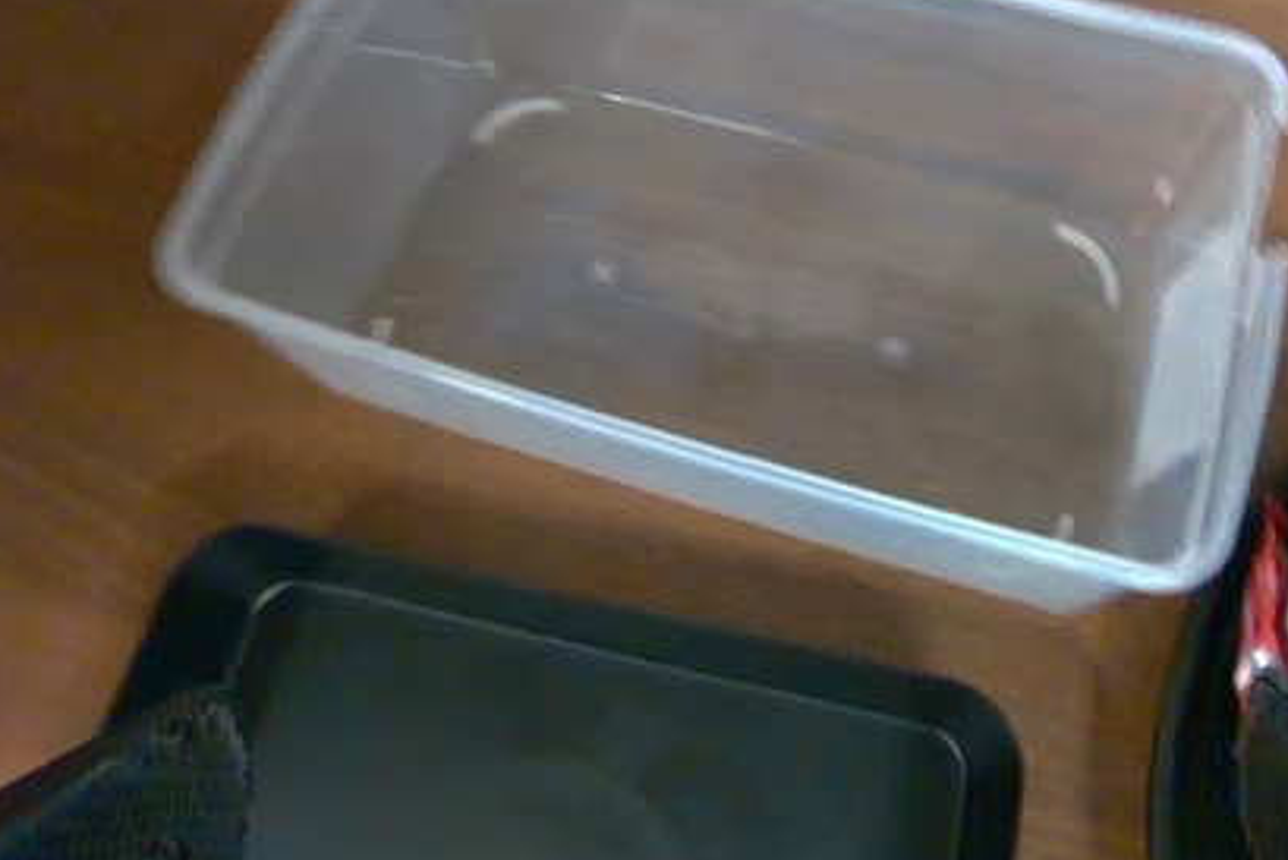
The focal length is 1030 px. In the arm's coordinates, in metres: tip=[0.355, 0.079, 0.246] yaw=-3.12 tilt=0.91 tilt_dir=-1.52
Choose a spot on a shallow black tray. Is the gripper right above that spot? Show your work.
Shallow black tray: at (562, 770)
Where the gripper would land: (771, 829)
Offset right in the picture ≈ -0.068 m
Offset up in the picture ≈ 0.016 m
Picture right, in the arm's axes = (cos(yaw), sin(yaw)) = (cos(-3.12), sin(-3.12)) = (-1.000, -0.022)
Picture up, in the arm's axes = (-sin(yaw), cos(yaw)) = (0.022, -1.000)
Move = offset right × picture right + offset up × picture up = -0.068 × (-1.000, -0.022) + 0.016 × (0.022, -1.000) = (0.068, -0.015) m
New position = tip + move = (0.355, 0.079) + (0.068, -0.015) = (0.423, 0.064) m
Distance to move = √(0.068² + (-0.015)²) = 0.070 m
Lined up (within 0.02 m)? 0.070 ≥ 0.02, so no
